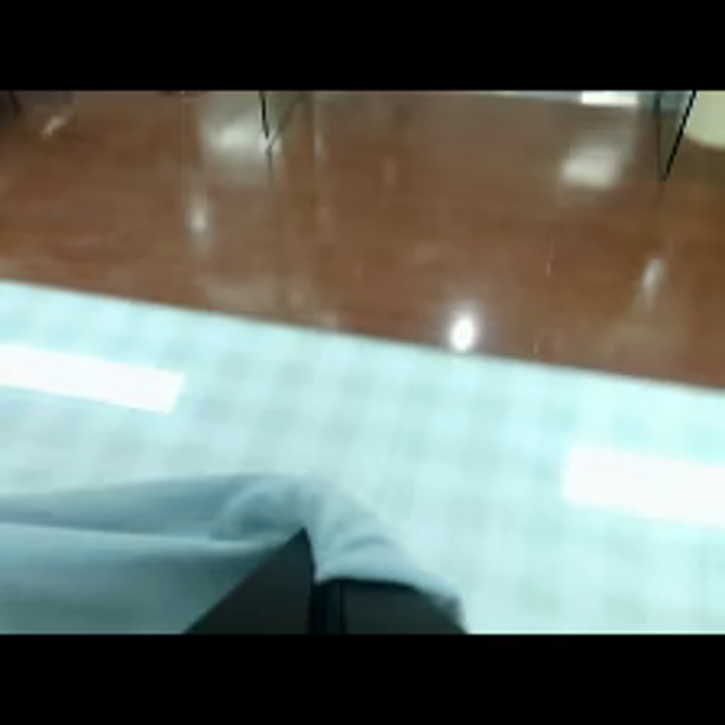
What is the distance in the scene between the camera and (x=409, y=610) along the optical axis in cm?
14.1

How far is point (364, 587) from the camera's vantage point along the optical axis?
153 mm
